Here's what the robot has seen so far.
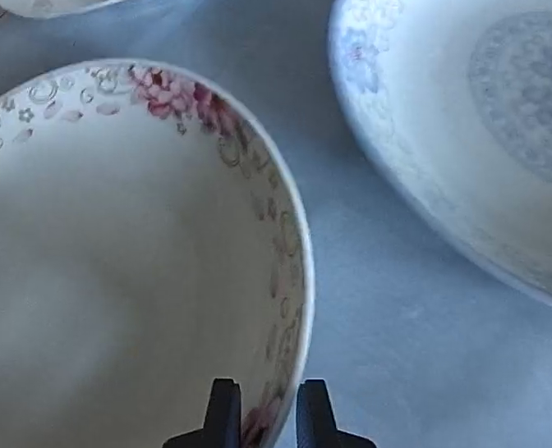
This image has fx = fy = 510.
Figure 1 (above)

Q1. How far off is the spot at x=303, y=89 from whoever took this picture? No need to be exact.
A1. Around 18 cm.

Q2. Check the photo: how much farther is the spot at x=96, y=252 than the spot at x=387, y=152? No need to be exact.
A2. Around 3 cm.

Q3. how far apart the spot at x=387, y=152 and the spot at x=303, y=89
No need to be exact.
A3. Around 6 cm.

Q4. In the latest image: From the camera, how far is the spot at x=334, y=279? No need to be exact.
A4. Around 15 cm.

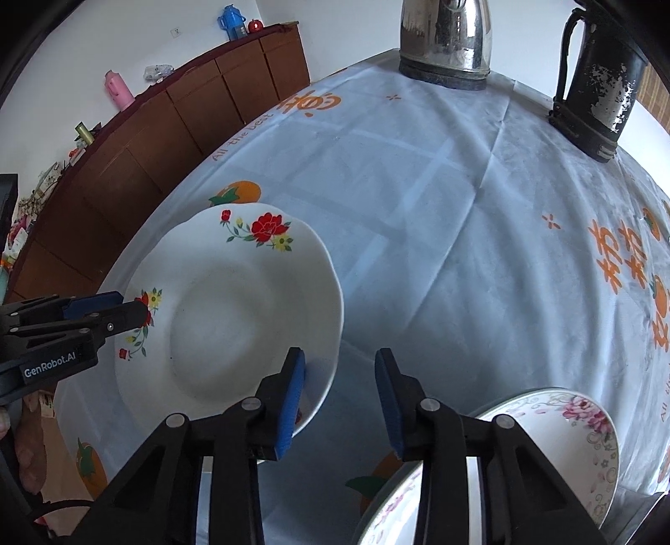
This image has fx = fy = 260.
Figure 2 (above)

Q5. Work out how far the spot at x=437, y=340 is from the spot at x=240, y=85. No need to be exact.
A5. Around 206 cm.

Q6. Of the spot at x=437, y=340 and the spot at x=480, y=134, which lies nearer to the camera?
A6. The spot at x=437, y=340.

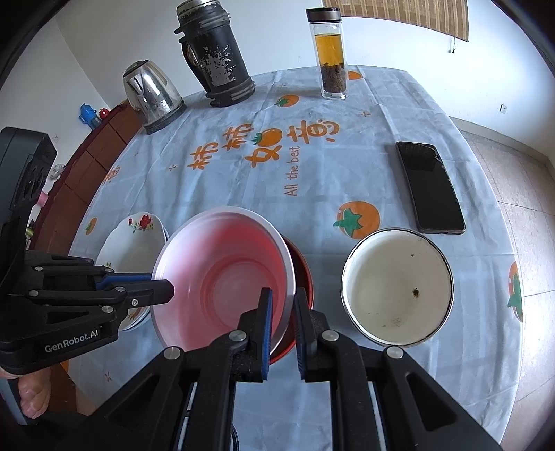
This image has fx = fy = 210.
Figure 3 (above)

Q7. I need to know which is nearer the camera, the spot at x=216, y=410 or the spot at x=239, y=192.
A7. The spot at x=216, y=410.

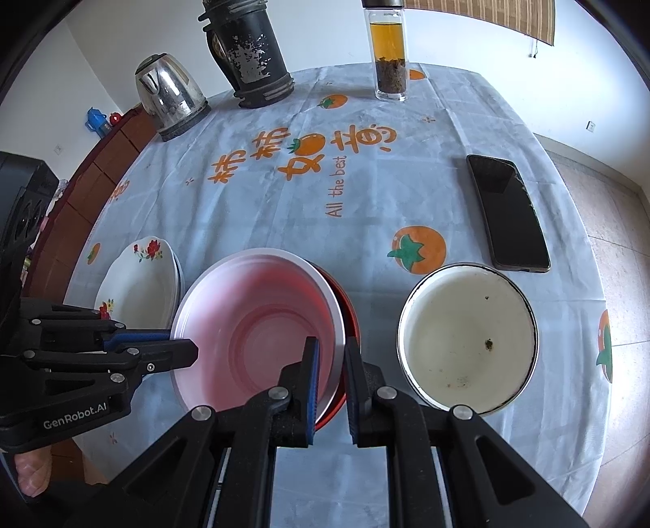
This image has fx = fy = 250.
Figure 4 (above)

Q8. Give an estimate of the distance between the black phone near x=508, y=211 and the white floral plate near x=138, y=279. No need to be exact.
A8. Around 45 cm.

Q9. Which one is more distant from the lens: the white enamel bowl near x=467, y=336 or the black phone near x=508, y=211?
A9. The black phone.

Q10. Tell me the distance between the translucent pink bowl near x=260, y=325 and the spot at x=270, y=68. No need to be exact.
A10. Around 49 cm.

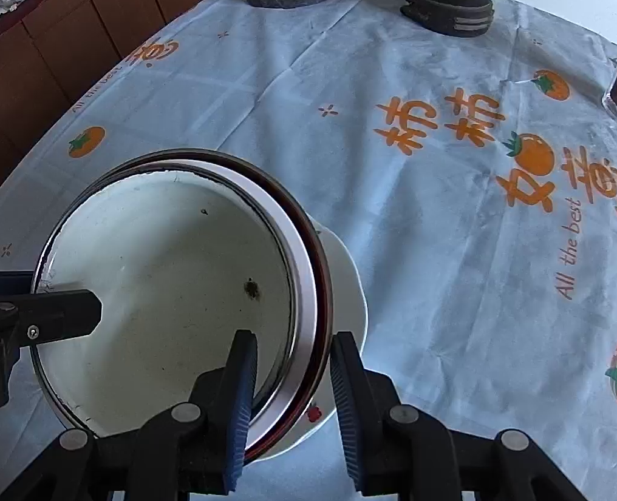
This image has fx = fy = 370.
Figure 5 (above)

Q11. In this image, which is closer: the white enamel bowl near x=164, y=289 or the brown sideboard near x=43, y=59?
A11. The white enamel bowl.

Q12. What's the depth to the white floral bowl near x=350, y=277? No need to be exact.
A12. Around 22 cm.

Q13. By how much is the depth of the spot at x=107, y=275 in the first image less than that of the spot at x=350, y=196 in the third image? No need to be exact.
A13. 10 cm.

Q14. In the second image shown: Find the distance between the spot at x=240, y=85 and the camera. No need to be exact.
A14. Around 133 cm.

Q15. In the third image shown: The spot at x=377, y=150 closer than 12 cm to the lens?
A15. No.

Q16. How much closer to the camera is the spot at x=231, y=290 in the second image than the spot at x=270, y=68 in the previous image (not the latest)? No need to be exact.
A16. 18 cm.

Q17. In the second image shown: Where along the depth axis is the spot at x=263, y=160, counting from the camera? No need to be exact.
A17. Around 24 cm.

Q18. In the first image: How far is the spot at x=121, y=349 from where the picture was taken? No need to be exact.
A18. Around 15 cm.

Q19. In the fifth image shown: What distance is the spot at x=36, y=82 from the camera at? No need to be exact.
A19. Around 139 cm.

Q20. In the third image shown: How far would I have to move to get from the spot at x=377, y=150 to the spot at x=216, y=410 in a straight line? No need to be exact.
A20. Around 35 cm.

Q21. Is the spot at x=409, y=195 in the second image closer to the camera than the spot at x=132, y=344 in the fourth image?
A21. No.

